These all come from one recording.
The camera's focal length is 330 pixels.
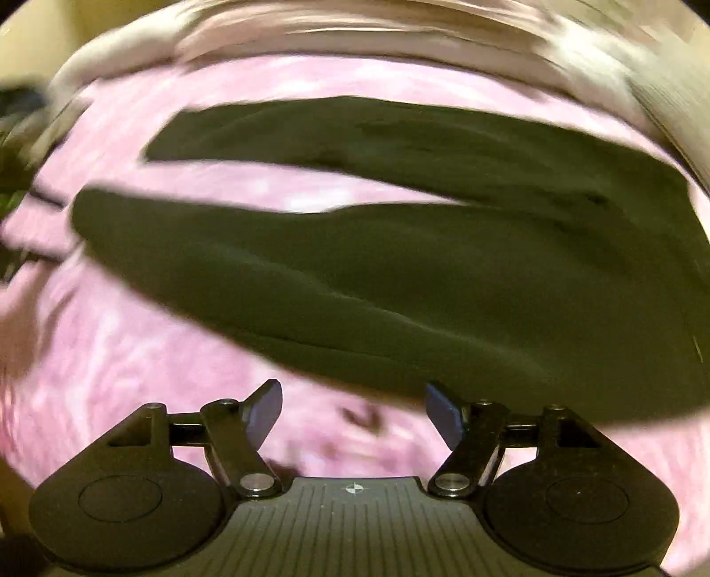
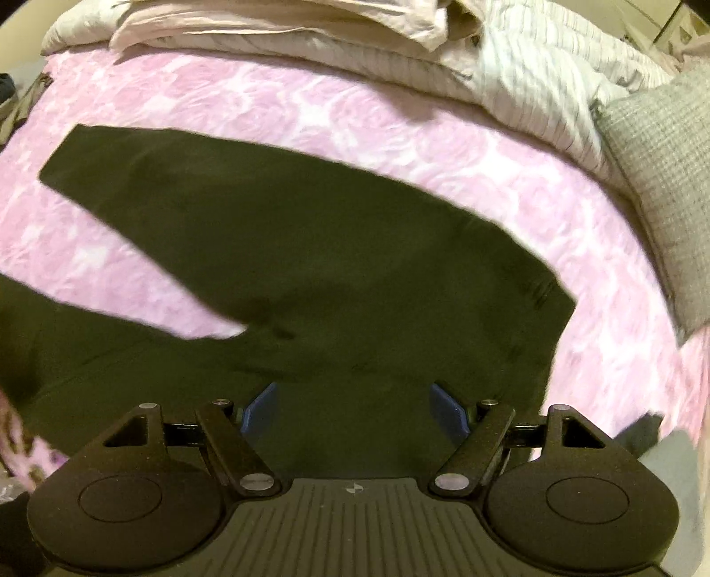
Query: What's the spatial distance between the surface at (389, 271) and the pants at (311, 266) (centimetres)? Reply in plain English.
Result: Straight-line distance, the surface at (389, 271) to the pants at (311, 266): 7.8 centimetres.
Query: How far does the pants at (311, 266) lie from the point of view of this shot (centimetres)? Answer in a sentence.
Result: From where the picture was taken, the pants at (311, 266) are about 32.7 centimetres away.
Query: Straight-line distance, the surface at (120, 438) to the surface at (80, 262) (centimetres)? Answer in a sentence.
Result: The surface at (120, 438) and the surface at (80, 262) are 39.3 centimetres apart.
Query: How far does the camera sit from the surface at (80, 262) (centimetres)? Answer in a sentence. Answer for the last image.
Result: Looking through the camera, the surface at (80, 262) is about 32.4 centimetres away.
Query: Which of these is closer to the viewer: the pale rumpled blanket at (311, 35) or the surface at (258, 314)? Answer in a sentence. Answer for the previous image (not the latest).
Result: Of the pale rumpled blanket at (311, 35) and the surface at (258, 314), nearest the camera position is the surface at (258, 314).
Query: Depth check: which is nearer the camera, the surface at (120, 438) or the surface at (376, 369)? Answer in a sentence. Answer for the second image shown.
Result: Out of the surface at (120, 438) and the surface at (376, 369), closest to the camera is the surface at (120, 438).
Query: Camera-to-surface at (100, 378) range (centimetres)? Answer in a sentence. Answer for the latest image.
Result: Looking through the camera, the surface at (100, 378) is about 27.9 centimetres away.
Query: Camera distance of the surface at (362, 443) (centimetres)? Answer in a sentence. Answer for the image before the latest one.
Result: Measured from the camera, the surface at (362, 443) is 20.3 centimetres away.
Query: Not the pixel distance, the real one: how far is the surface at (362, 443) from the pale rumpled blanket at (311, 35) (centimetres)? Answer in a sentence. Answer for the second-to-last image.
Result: The estimated distance from the pale rumpled blanket at (311, 35) to the surface at (362, 443) is 65.4 centimetres.
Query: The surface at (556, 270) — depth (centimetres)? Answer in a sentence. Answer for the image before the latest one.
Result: The photo places the surface at (556, 270) at a depth of 25.6 centimetres.
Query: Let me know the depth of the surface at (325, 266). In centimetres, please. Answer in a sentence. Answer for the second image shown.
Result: The range from the camera to the surface at (325, 266) is 32.7 centimetres.
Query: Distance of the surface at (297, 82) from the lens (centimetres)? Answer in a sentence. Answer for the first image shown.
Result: The surface at (297, 82) lies at roughly 45.2 centimetres from the camera.
